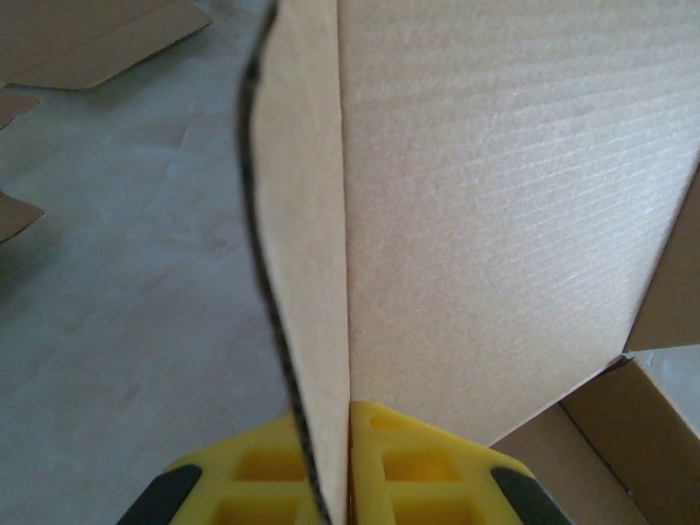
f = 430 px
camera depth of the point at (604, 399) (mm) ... 198
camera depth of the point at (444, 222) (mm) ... 92
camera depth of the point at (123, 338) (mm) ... 201
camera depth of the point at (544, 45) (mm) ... 83
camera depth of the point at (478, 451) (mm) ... 69
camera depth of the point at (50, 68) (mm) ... 267
